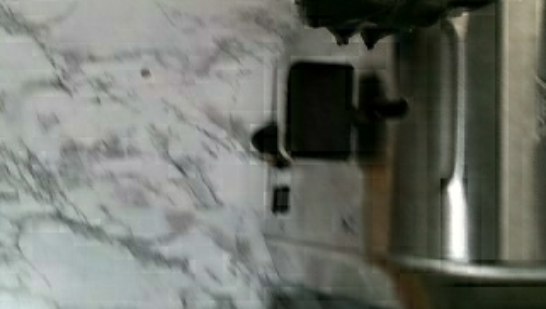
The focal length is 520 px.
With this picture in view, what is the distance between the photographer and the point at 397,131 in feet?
0.63

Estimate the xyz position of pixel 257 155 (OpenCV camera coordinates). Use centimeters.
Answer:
(-1.0, 0.1, 34.6)

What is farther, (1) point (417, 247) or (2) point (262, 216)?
(2) point (262, 216)

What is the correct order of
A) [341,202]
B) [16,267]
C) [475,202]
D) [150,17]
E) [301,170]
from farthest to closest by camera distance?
[150,17] → [16,267] → [301,170] → [341,202] → [475,202]

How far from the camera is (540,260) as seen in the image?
18.0cm

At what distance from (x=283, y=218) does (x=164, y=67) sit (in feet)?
0.42

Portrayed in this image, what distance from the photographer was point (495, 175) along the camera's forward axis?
0.590 ft

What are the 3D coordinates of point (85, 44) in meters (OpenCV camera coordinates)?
(-0.117, -0.068, 0.324)

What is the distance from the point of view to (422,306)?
0.19 meters

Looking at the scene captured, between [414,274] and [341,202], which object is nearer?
[414,274]

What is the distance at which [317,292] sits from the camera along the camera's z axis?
0.35 meters

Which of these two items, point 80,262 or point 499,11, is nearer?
point 499,11

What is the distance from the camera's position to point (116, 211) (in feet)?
1.05

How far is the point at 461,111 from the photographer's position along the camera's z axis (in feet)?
0.59

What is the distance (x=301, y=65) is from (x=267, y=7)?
0.579ft

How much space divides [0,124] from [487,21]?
0.27 m

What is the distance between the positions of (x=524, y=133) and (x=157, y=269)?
8.83 inches

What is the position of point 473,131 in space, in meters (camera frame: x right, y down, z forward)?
(0.068, -0.008, 0.180)

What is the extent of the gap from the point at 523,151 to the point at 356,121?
0.189ft

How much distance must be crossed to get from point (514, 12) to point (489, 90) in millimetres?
29

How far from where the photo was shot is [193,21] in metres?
0.34

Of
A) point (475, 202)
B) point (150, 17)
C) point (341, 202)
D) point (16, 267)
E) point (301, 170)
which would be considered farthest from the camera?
point (150, 17)

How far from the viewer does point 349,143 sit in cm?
19.7
